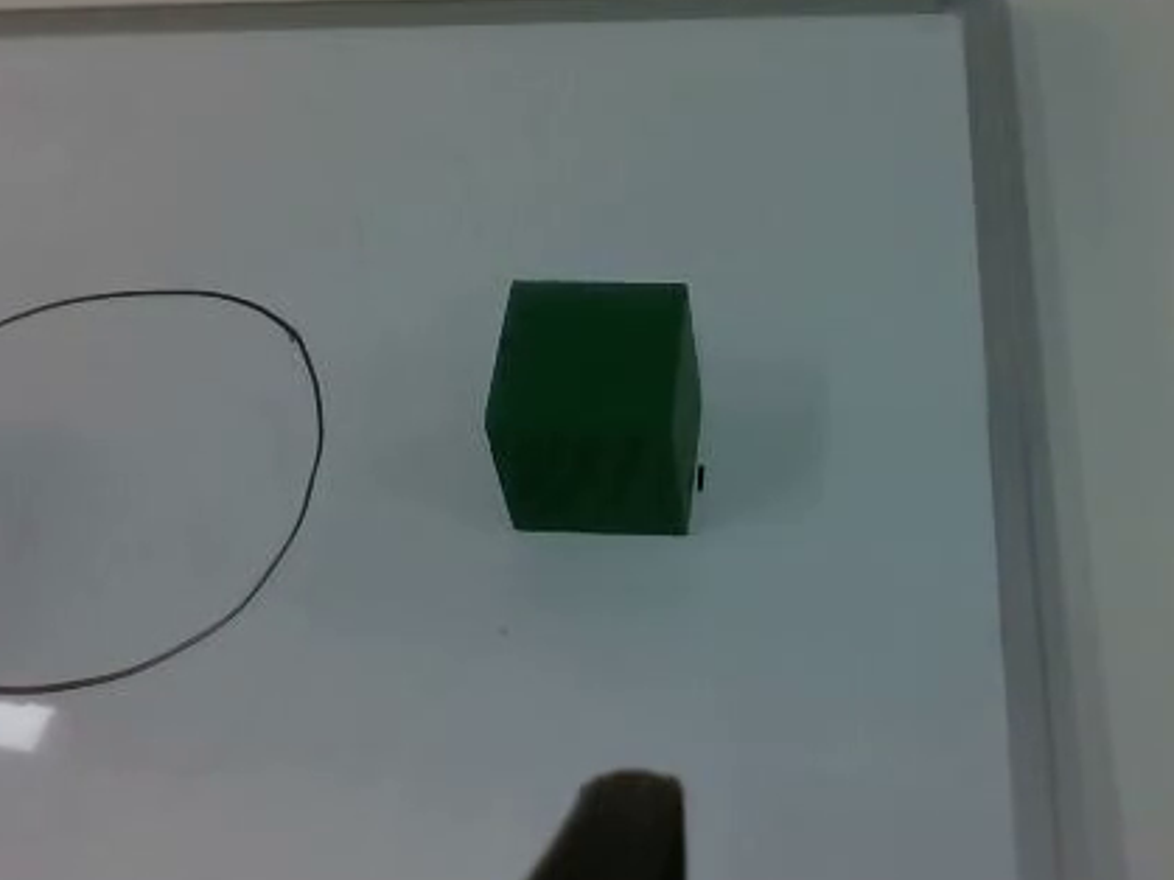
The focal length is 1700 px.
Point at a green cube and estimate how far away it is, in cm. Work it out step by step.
Pixel: (595, 404)
Opposite edges: (590, 530), (595, 283)
Span in the image = sqrt((595 - 590)**2 + (530 - 283)**2) = 247 px
Real span ~ 6.7 cm
Depth = focal length * real span / span in the image = 1700 * 6.7 / 247 = 46.1 cm
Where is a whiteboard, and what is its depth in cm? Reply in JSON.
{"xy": [301, 811], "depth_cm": 42.1}
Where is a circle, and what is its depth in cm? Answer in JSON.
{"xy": [91, 475], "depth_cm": 49.5}
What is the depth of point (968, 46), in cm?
59.1
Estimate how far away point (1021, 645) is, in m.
0.437
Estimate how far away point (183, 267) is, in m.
0.548
